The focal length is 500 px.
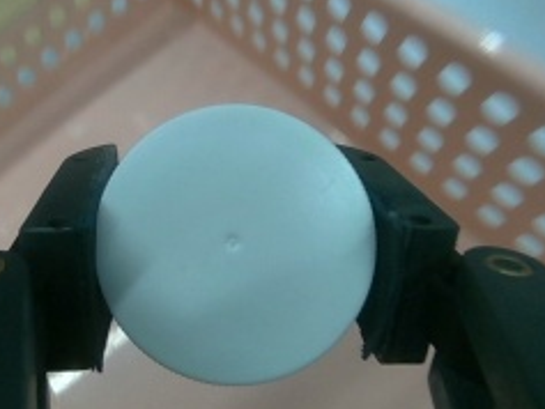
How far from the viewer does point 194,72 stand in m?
0.24

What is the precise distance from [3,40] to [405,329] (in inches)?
8.27

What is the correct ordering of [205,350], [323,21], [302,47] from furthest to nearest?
[302,47]
[323,21]
[205,350]

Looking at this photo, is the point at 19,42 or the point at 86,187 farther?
the point at 19,42

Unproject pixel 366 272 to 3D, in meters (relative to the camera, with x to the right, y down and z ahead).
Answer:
(0.016, 0.012, 0.091)

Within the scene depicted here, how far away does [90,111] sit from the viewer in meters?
0.24

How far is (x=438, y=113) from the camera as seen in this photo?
171mm

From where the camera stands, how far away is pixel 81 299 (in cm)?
8.0

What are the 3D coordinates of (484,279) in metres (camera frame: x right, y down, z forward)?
(0.031, 0.011, 0.079)

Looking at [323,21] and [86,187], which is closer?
[86,187]

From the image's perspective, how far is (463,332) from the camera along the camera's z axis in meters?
0.08

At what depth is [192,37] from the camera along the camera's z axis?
253mm

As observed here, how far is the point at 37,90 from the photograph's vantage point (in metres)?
0.24

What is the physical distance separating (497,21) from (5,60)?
0.733ft

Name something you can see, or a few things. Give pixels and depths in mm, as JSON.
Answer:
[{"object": "round white cap", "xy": [235, 256], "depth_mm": 88}]

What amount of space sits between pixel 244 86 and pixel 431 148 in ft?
0.31

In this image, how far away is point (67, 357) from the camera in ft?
0.27

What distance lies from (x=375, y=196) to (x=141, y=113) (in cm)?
17.0
